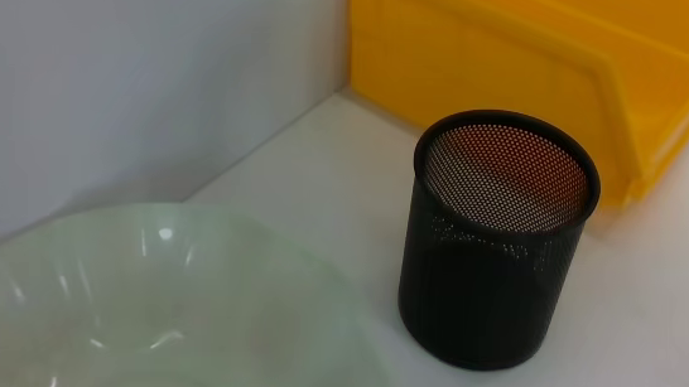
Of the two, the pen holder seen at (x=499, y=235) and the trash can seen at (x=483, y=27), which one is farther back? The trash can
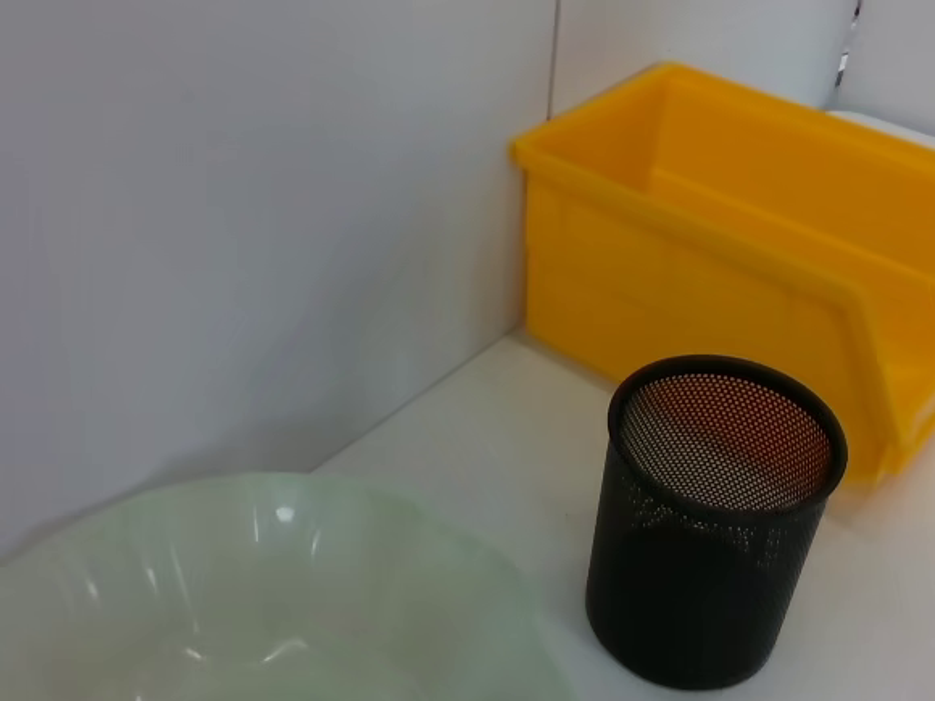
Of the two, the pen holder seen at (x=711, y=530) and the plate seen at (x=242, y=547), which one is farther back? The plate
